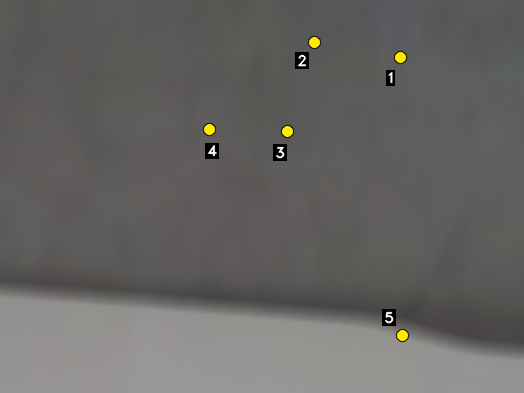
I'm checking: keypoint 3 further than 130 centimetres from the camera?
nope

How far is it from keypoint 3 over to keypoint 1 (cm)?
5.5 centimetres

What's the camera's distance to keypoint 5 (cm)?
51.9 centimetres

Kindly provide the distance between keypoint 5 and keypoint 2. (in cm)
12.9 centimetres

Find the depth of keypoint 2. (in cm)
50.8 centimetres

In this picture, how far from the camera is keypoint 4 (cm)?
51.4 centimetres

